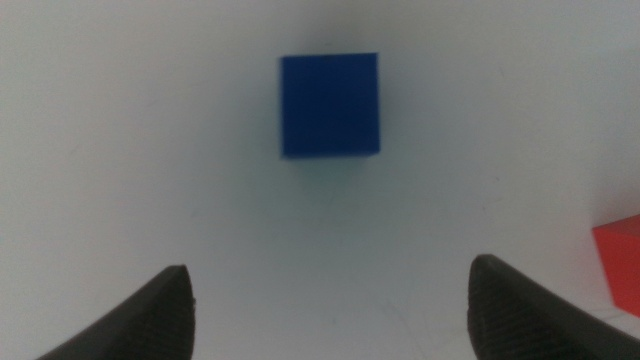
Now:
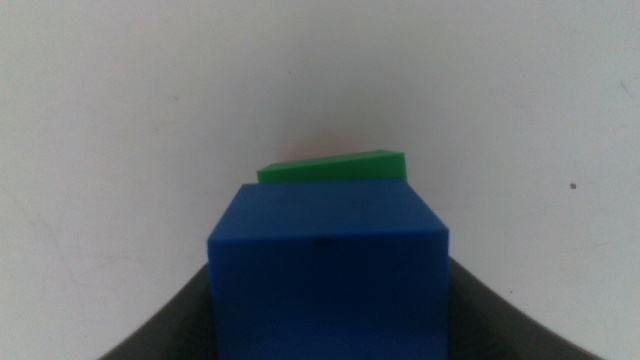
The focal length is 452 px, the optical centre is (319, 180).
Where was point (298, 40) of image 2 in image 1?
[609, 114]
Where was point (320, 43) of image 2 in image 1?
[626, 114]
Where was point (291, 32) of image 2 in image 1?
[602, 108]
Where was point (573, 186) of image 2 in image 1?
out of view
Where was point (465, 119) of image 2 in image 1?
out of view
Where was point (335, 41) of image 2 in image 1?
[637, 110]
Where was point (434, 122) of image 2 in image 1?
out of view
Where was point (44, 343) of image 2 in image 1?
out of view
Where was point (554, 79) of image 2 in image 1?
out of view
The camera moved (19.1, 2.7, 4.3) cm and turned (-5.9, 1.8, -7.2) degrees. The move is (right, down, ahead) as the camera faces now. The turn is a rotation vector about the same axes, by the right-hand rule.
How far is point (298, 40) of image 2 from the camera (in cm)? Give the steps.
Match in image 1: (609, 114)
Lens distortion: small
Without the rotation = (609, 114) rotated by (5.9, -1.8, 7.2) degrees = (603, 104)
Parallax in x = 603 - 298 = 305 px
Pixels from centre = 603 - 319 = 284 px
Depth = (focal length · move right - pixels from centre · move ahead) / parallax = (452 · 19.1 - 284 · 4.3) / 305 = (8633.2 - 1221.2) / 305 = 7412 / 305 = 24.3 cm
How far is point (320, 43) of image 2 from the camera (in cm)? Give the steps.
Match in image 1: (626, 114)
Lens distortion: small
Without the rotation = (626, 114) rotated by (5.9, -1.8, 7.2) degrees = (619, 106)
Parallax in x = 619 - 320 = 299 px
Pixels from centre = 619 - 319 = 300 px
Depth = (focal length · move right - pixels from centre · move ahead) / parallax = (452 · 19.1 - 300 · 4.3) / 299 = (8633.2 - 1290) / 299 = 7343.2 / 299 = 24.6 cm
